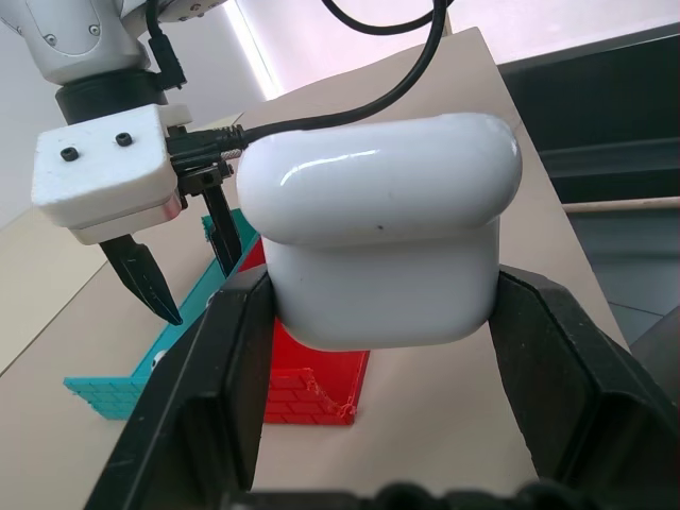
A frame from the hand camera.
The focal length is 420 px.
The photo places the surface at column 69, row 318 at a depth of 32 centimetres.
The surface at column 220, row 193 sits 22 centimetres from the camera.
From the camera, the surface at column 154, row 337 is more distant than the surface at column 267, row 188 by 18 centimetres.
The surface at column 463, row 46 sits 53 centimetres from the camera.
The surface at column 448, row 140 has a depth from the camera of 7 centimetres.
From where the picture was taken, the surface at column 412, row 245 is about 8 centimetres away.
